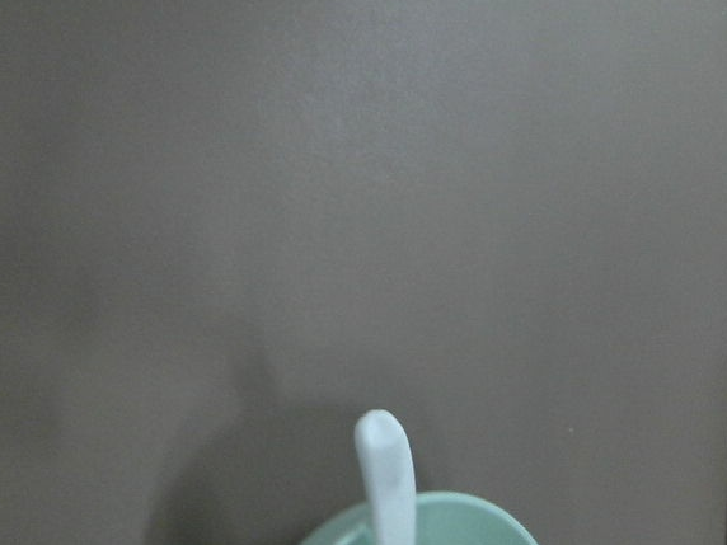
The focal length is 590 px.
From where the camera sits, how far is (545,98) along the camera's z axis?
34.2cm

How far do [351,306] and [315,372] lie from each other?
0.033 metres

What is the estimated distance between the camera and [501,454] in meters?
0.292

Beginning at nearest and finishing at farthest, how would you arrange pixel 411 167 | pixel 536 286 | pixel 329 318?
pixel 329 318 < pixel 411 167 < pixel 536 286

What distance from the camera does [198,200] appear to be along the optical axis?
0.227 meters

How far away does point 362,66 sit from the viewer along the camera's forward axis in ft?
0.903

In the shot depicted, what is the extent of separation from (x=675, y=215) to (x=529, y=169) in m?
0.140

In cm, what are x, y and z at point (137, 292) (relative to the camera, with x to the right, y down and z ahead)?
(-8.0, 0.7, 21.1)

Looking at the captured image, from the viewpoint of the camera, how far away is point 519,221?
0.318m

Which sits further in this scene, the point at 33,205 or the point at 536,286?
the point at 536,286

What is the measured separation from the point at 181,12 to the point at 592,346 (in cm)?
27.1

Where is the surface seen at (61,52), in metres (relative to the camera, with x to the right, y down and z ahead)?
(-0.105, -0.077, 0.207)

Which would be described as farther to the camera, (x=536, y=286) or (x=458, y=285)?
(x=536, y=286)

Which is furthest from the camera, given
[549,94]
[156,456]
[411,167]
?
[549,94]

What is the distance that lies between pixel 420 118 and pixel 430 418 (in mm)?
144

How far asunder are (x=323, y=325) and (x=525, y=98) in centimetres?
18.2

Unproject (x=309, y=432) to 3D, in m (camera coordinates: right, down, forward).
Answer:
(-0.022, 0.065, 0.239)

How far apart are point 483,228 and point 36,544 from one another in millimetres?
231

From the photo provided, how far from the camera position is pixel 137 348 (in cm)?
20.9

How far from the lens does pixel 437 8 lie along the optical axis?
30.5cm

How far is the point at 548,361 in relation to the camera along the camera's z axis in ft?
1.041

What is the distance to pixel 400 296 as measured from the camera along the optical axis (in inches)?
10.69

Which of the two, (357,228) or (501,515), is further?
(357,228)
